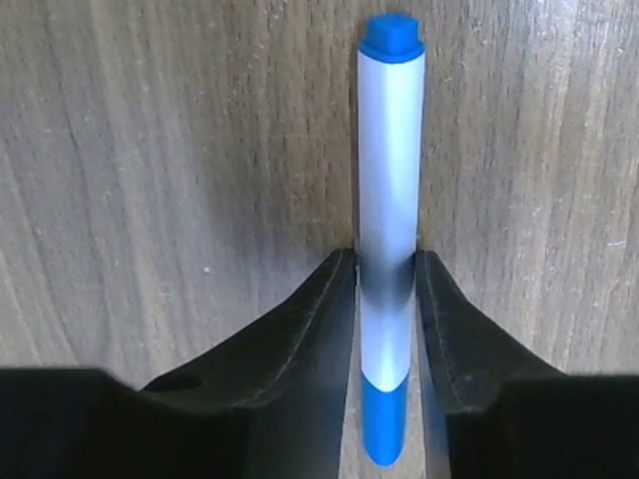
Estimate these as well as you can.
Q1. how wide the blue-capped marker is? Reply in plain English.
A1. The estimated width of the blue-capped marker is 1.3 centimetres.

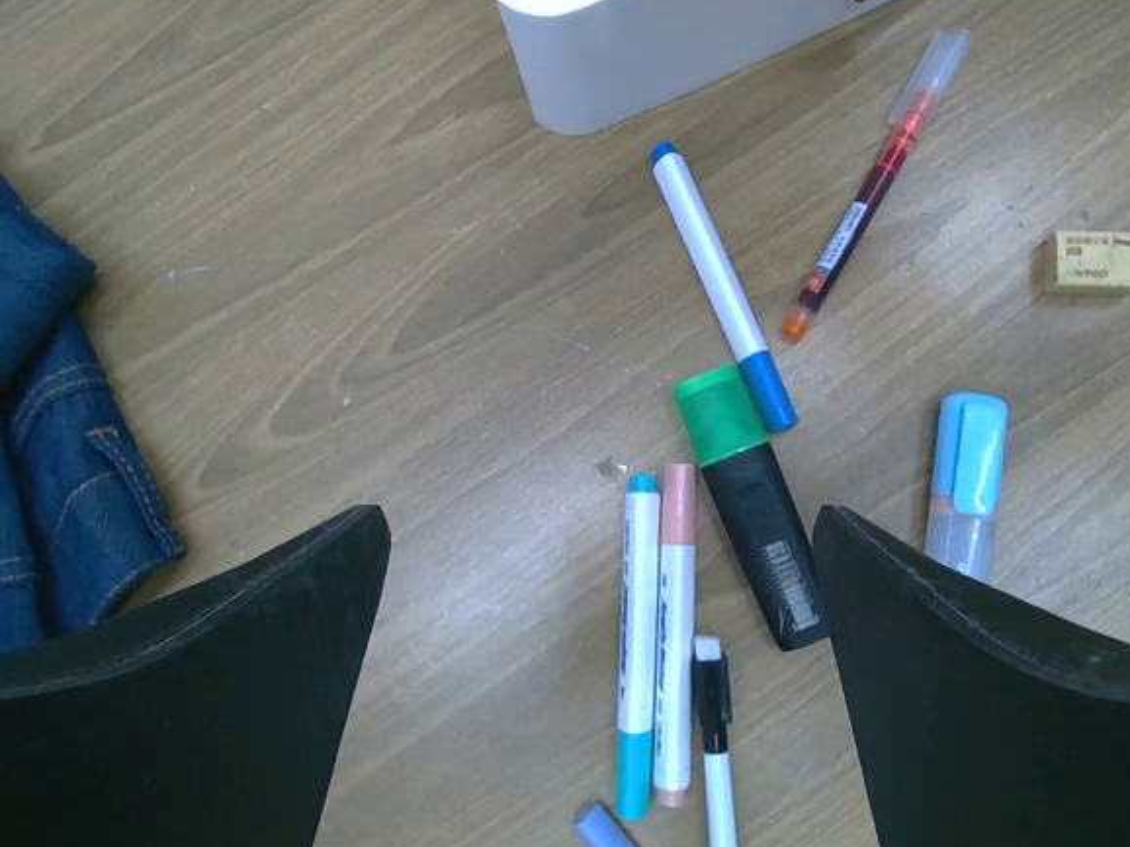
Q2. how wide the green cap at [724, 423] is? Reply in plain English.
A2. The estimated width of the green cap at [724, 423] is 2.5 centimetres.

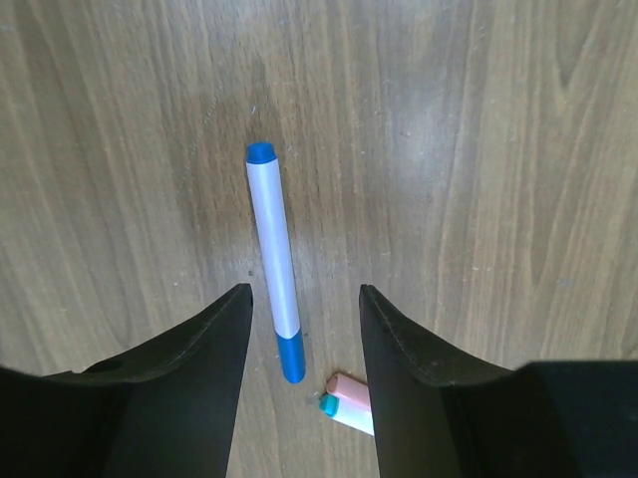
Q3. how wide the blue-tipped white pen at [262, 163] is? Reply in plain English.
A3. The estimated width of the blue-tipped white pen at [262, 163] is 1.2 centimetres.

